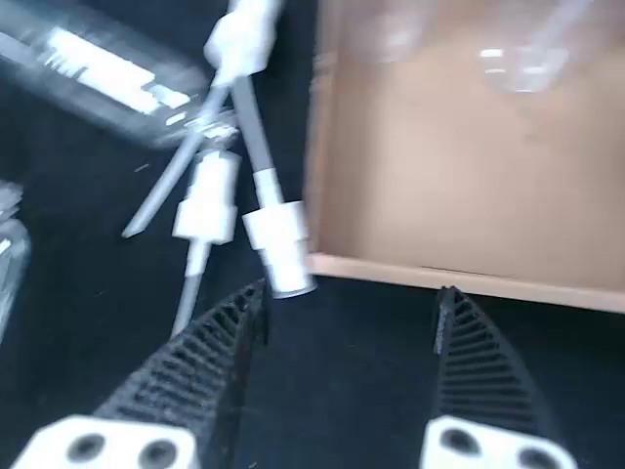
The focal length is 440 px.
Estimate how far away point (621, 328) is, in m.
0.21
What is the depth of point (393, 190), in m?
0.21
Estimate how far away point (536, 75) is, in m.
0.20
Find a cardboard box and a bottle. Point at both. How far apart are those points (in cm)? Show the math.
Cardboard box: at (447, 180), depth ≈ 20.6 cm
Bottle: at (70, 54), depth ≈ 21.0 cm
Offset across the image ≈ 18.7 cm
Depth offset = 21.0 − 20.6 = 0.4 cm
Distance = √(offset across the image² + depth offset²) = √(18.7² + 0.4²) = 18.7 cm
